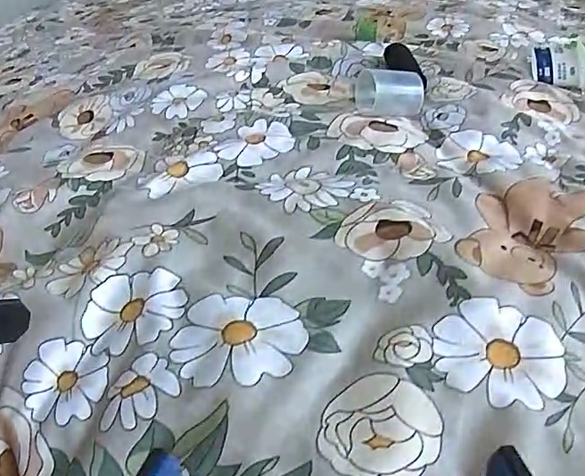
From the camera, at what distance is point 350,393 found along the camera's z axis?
0.276 meters

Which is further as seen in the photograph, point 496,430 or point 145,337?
point 145,337

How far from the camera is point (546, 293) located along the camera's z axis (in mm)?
322

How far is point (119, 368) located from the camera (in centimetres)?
31.0

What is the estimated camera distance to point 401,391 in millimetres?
269

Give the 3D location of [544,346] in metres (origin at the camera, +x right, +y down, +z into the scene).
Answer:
(0.146, 0.060, 0.290)

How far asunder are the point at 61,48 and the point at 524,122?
0.759 meters

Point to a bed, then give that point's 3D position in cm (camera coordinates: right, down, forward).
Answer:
(425, 293), at (8.3, 3.3, 33.2)

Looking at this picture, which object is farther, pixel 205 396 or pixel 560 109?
pixel 560 109

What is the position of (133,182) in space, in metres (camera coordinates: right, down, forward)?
(-0.142, -0.052, 0.474)

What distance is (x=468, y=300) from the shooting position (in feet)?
1.043

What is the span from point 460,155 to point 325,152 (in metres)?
0.122

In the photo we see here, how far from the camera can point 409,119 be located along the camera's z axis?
0.534m

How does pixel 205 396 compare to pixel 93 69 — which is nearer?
pixel 205 396

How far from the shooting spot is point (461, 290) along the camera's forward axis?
0.327m

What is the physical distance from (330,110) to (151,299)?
0.958ft

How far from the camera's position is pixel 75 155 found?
1.739 feet

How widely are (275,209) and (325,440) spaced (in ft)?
0.674
